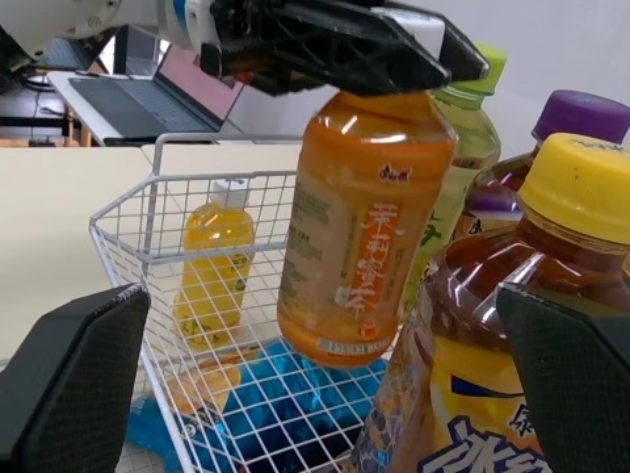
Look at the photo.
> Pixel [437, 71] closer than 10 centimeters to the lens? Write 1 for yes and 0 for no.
0
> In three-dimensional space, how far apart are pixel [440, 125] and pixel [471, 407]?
10.9 centimeters
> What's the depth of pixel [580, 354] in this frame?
7.8 centimeters
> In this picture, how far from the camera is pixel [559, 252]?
14.0 centimeters
